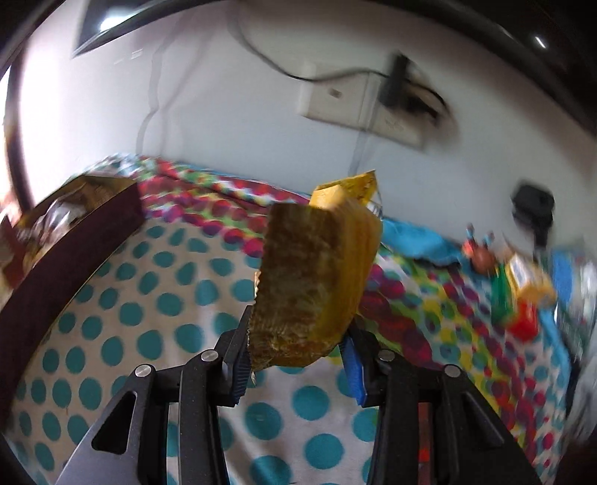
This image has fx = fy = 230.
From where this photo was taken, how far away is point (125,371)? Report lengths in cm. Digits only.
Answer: 9.4
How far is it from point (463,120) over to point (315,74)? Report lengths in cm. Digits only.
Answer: 21.9
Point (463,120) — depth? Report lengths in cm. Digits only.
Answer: 22.0
